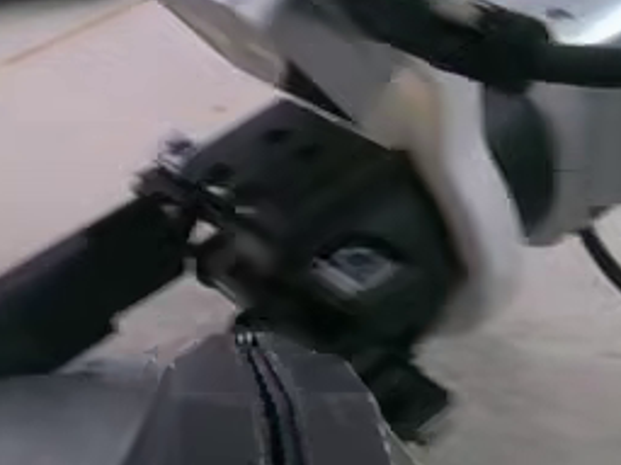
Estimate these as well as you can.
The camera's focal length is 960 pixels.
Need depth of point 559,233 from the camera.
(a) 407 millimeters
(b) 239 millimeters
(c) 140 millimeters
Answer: b
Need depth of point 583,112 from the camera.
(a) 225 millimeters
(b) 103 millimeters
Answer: a
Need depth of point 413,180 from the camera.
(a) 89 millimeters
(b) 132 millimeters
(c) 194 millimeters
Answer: c
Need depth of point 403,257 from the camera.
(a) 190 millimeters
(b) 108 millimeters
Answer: a
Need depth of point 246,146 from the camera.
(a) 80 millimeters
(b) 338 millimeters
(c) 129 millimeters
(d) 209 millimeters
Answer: d
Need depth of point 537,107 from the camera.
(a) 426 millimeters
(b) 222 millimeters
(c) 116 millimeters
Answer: b
